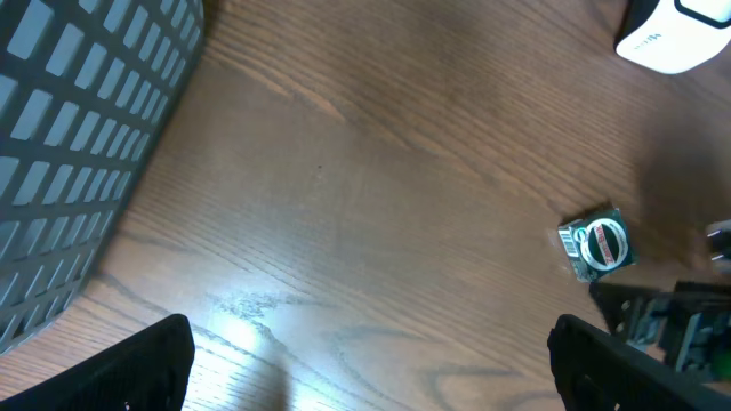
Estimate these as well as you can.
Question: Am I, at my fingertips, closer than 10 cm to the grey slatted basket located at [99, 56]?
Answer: no

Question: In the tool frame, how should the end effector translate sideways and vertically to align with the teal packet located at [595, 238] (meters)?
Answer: 0.247 m to the right, 0.134 m down

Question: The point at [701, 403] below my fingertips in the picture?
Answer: yes

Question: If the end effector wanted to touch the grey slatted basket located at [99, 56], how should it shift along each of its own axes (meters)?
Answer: 0.156 m to the left, 0.057 m up, 0.159 m forward

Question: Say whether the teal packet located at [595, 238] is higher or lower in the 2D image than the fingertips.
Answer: higher

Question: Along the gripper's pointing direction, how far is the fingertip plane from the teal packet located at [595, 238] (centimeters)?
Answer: 27.3 cm

